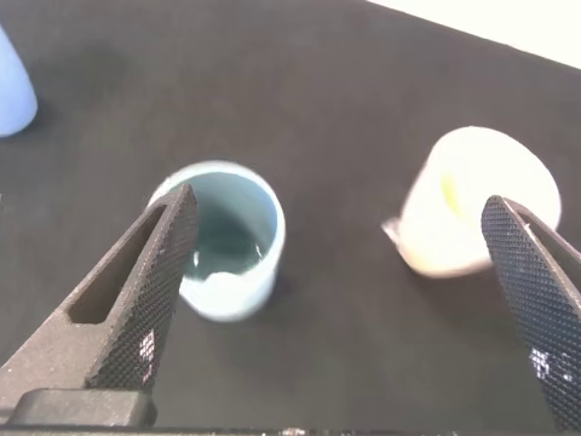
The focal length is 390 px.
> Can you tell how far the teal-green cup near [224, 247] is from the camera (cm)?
30.4
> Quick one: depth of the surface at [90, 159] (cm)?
33.0
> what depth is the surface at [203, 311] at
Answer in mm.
268
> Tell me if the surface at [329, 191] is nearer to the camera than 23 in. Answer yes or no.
Yes
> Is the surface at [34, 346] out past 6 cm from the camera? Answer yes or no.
Yes
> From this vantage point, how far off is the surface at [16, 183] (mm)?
317
